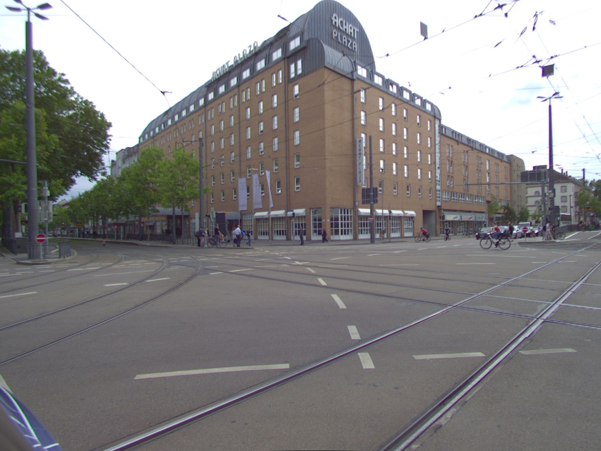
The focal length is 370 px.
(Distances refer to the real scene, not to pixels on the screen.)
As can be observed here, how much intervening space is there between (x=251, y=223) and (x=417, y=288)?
1844 inches

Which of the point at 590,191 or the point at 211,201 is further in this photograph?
the point at 211,201

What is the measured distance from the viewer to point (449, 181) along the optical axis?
66.9 m

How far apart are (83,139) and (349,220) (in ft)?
109

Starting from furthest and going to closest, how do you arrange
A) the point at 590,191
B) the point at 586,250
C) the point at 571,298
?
1. the point at 590,191
2. the point at 586,250
3. the point at 571,298

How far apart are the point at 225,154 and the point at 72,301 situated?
53484mm

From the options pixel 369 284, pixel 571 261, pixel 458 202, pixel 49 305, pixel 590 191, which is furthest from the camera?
pixel 458 202

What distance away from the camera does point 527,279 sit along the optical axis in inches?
388

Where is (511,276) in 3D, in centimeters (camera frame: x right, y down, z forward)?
(599, 142, 1035)

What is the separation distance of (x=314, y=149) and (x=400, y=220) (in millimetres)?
18548

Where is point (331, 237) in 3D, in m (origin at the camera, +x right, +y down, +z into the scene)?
(3.62, 1.34, 43.80)

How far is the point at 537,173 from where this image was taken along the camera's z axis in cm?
3369

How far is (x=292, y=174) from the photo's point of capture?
152ft

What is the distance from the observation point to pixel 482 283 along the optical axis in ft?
30.1

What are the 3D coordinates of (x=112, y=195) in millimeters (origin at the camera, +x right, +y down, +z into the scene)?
(-27695, -4265, 56984)

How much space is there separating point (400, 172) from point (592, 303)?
49.0 m

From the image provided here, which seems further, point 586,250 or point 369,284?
point 586,250

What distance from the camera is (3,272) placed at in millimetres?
15439

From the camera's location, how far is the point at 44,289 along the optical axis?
33.4 feet

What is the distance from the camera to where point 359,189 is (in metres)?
46.3

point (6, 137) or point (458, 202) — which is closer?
point (6, 137)

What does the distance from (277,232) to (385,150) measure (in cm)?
1834

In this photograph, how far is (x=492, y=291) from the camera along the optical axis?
8.23 metres
